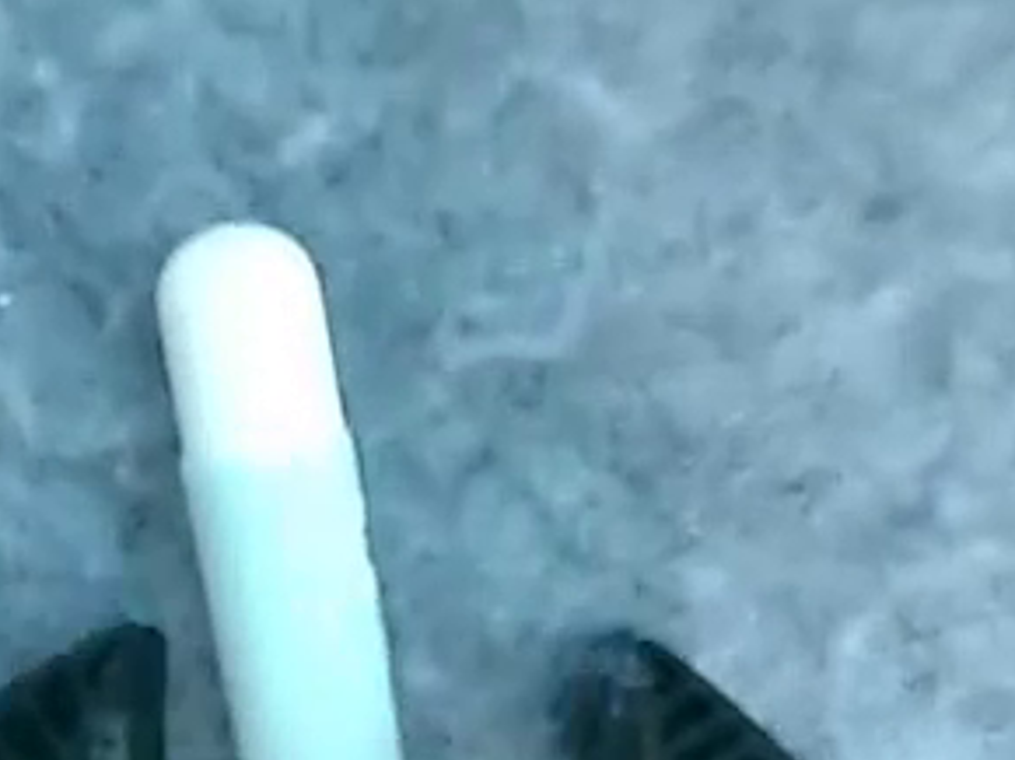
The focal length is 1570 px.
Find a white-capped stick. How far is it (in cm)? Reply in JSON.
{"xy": [285, 548], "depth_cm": 11.0}
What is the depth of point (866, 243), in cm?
11.0
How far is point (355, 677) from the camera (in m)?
0.112
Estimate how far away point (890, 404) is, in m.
0.113
